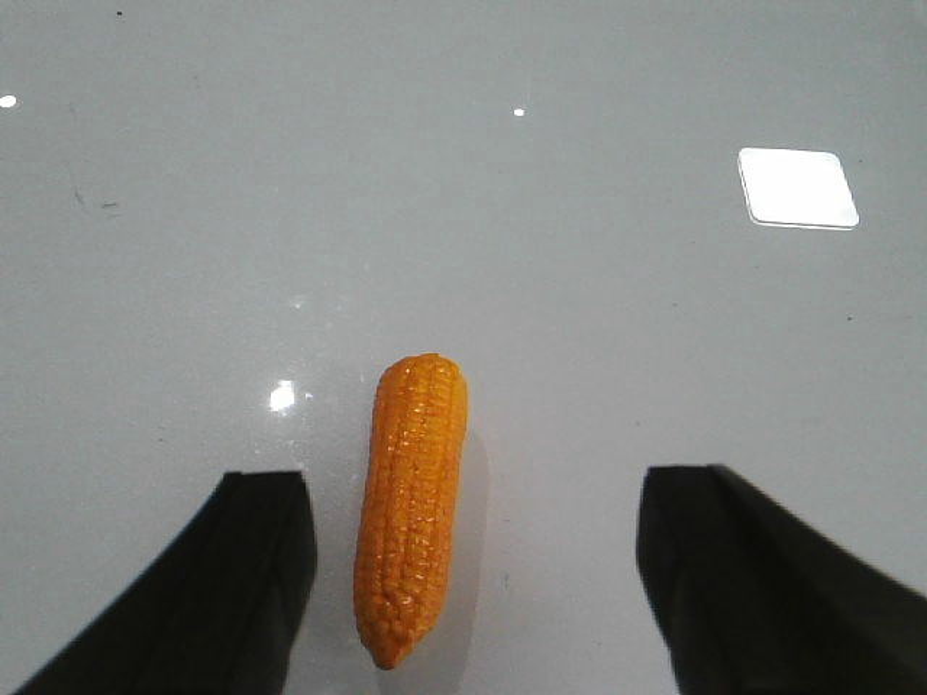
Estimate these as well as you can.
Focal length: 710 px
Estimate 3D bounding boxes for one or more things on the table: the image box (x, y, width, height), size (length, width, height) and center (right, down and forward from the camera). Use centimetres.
orange corn cob: [353, 353, 115, 316]; [12.8, 4.1, 4.4]; [-2.2, 7.0, 31.7] cm

